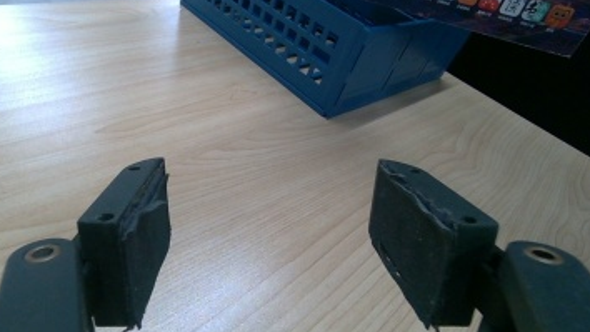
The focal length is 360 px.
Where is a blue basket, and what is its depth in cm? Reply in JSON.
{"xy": [347, 52], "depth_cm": 30.3}
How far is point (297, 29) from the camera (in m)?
0.331
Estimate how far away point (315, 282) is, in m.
0.216
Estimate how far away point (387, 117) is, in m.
0.375
